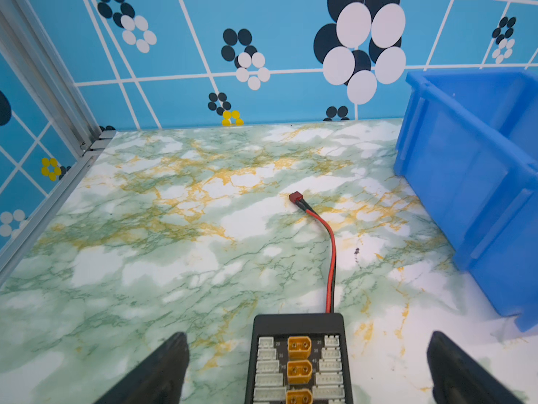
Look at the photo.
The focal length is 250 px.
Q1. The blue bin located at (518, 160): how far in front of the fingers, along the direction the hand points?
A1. 10.0 cm

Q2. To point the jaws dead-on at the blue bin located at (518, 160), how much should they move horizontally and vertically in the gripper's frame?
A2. right 14.9 cm and up 3.9 cm

